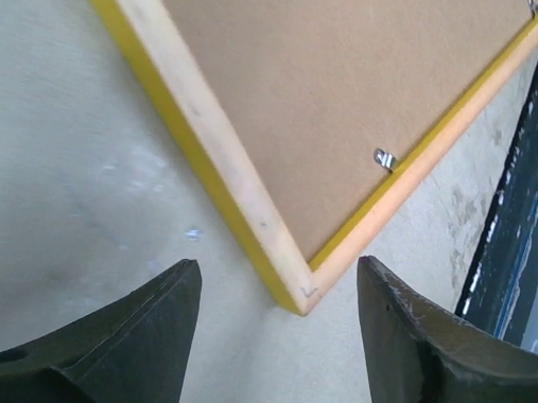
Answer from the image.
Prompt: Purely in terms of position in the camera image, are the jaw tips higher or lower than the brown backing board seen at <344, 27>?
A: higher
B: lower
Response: B: lower

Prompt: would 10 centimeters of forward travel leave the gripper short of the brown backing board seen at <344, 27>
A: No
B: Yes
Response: B: Yes

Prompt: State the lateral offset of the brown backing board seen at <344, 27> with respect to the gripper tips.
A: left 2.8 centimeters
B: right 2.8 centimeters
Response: B: right 2.8 centimeters

